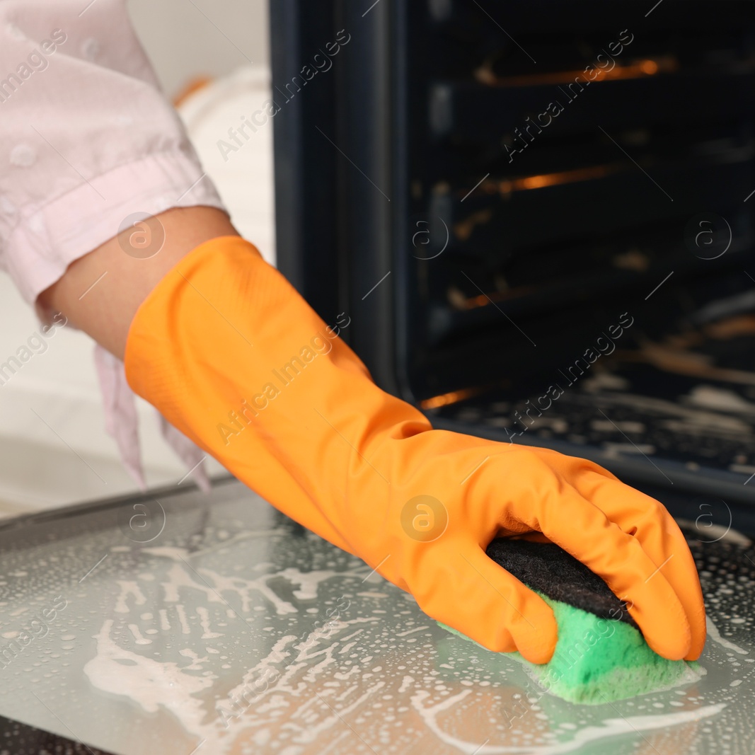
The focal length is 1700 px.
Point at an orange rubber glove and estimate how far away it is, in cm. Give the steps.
Position in the image: (392, 463)
Edge pixels: (139, 313), (700, 644)
Size in pixels = √((700 − 139)² + (644 − 313)²) = 651 px
True size ≈ 24.6 cm
Distance from the camera = focal length × true size ÷ size in pixels = 1700 × 24.6 ÷ 651 = 64.2 cm
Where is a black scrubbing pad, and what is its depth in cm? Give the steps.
Position in the image: (558, 577)
Edge pixels: (492, 541), (640, 627)
Size in pixels = √((640 − 492)² + (627 − 541)²) = 171 px
True size ≈ 6.3 cm
Distance from the camera = focal length × true size ÷ size in pixels = 1700 × 6.3 ÷ 171 = 62.6 cm
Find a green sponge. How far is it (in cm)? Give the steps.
Position in the image: (601, 661)
Edge pixels: (441, 625), (696, 677)
Size in pixels = √((696 − 441)² + (677 − 625)²) = 260 px
True size ≈ 9.4 cm
Distance from the camera = focal length × true size ÷ size in pixels = 1700 × 9.4 ÷ 260 = 61.5 cm
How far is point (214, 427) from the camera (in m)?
0.66
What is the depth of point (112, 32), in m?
0.70
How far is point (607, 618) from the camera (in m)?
0.61
